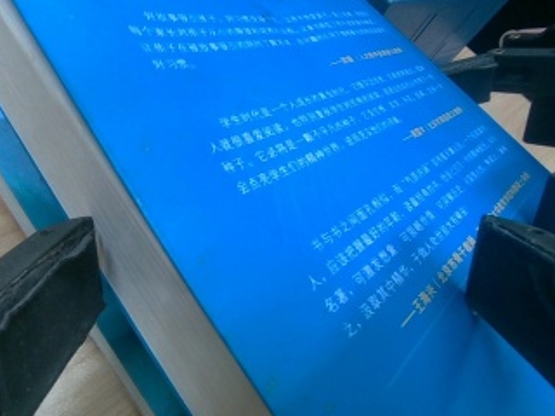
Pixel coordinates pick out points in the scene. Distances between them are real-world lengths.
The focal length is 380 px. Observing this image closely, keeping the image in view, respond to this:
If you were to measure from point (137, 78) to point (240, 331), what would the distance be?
57mm

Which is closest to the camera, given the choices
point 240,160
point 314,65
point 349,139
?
point 240,160

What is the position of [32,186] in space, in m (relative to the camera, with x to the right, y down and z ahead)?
(-0.092, -0.008, 0.132)

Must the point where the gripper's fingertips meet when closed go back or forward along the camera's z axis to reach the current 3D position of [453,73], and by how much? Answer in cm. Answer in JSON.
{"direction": "forward", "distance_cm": 9.2}

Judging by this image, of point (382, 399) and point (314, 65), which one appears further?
point (314, 65)

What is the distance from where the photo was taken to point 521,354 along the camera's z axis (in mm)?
80

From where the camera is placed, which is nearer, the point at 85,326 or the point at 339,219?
the point at 85,326

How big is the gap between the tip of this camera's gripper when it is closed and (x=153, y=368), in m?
0.06

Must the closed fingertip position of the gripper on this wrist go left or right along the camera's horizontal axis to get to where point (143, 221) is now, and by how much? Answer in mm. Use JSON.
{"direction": "left", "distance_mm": 23}

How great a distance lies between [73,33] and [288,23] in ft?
0.28

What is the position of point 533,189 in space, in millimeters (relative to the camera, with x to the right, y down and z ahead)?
(103, -7, 161)

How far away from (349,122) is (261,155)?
37 millimetres

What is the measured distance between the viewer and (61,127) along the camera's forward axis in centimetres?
7.3

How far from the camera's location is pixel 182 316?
0.218ft

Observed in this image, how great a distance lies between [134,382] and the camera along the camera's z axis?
0.12 metres

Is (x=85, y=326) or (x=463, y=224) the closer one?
(x=85, y=326)

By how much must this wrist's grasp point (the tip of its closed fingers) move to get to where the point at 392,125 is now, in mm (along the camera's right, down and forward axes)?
(38, -34, 11)

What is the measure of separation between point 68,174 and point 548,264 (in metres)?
0.10

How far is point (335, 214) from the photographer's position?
0.10 meters

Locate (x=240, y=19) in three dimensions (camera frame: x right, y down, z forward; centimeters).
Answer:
(-1.3, -6.3, 12.5)

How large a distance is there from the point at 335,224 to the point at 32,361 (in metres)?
0.07

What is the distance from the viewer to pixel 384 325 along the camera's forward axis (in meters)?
0.08

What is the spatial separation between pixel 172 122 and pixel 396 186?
0.06 metres

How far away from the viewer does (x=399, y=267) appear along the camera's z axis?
0.295 ft

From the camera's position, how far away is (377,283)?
93mm

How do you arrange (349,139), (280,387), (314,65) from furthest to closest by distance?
(314,65)
(349,139)
(280,387)

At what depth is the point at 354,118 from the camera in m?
0.11
